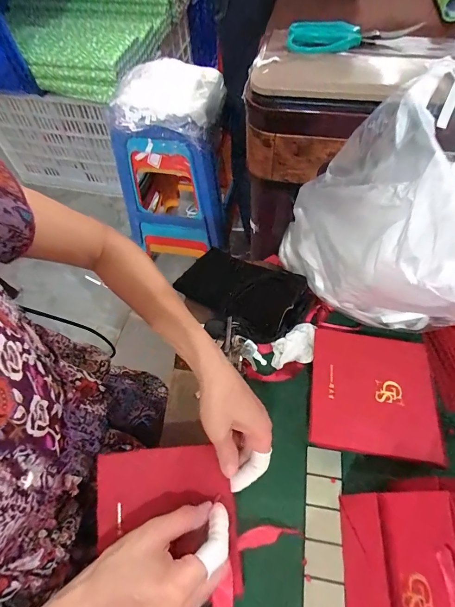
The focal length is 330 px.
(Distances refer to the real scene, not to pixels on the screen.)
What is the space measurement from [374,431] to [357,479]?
0.203 ft

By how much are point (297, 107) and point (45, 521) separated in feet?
1.62

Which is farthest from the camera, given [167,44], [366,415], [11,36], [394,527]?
[167,44]

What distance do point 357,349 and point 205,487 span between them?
0.789 ft

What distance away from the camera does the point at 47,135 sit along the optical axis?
1.27 meters

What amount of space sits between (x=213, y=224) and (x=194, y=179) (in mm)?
176

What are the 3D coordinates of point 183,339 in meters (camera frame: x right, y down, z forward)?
(-0.047, 0.039, 0.347)

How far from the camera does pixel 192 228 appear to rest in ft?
3.35

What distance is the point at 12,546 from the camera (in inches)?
10.65

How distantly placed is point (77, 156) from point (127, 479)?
135.6cm

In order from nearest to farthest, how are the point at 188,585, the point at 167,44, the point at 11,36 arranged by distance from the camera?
the point at 188,585 < the point at 11,36 < the point at 167,44

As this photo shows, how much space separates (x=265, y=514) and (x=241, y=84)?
1019 millimetres

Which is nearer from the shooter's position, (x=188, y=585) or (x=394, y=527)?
(x=188, y=585)

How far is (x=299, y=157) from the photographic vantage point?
1.353ft

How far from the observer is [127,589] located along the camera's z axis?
0.25 metres

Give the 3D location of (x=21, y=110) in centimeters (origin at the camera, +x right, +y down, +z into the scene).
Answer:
(-75.7, -71.1, 120.1)

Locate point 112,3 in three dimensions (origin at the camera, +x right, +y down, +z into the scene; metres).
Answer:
(-0.485, -1.268, 1.383)

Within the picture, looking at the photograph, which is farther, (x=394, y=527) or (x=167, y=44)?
(x=167, y=44)

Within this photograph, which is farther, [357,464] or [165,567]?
[357,464]

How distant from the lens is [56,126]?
4.050 ft

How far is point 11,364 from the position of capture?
0.26 metres

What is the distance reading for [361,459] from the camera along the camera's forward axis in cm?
38.3

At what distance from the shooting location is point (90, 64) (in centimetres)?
105.8
